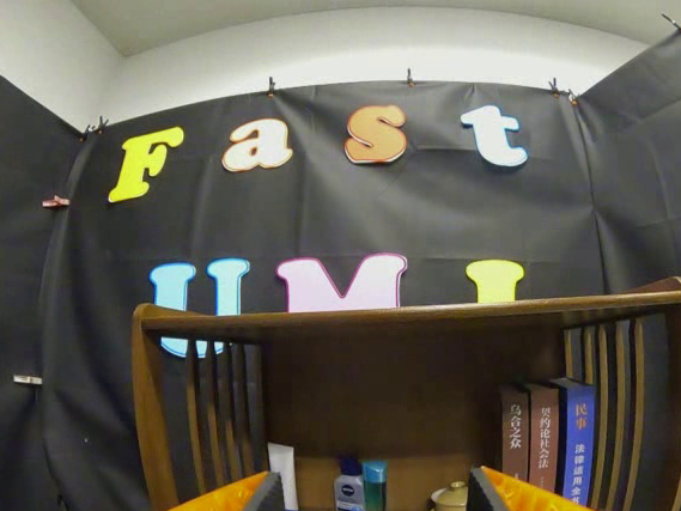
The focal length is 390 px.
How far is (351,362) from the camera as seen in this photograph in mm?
652

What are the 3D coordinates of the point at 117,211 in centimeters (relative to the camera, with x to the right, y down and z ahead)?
(-79.7, -21.1, 124.2)

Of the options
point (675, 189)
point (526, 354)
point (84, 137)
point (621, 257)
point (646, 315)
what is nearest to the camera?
point (646, 315)

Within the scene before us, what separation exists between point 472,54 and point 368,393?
1695 millimetres

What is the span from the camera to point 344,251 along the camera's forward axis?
1.14m

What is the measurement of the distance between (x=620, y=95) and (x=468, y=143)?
0.67 meters

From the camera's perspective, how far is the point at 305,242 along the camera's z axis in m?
1.16

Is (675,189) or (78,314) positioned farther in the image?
(78,314)

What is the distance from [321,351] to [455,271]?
0.56 metres

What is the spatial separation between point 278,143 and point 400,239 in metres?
0.59

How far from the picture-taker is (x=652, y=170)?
2.978 ft

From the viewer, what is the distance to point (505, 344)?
1.976ft

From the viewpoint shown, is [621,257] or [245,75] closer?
[621,257]

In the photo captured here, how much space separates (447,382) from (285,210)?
0.81 meters

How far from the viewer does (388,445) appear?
23.21 inches

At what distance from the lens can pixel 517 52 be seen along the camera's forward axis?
1499 mm

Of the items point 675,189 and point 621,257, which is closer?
point 675,189

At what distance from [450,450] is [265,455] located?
317 millimetres

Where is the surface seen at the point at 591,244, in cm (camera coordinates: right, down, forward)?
(78.4, -6.8, 105.7)

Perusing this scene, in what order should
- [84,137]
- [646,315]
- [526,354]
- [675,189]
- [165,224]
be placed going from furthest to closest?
[84,137]
[165,224]
[675,189]
[526,354]
[646,315]

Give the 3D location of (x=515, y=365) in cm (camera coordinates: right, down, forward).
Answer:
(29.3, 20.6, 58.6)

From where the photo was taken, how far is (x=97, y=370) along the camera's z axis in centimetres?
103.9

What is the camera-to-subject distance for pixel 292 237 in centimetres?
117.1
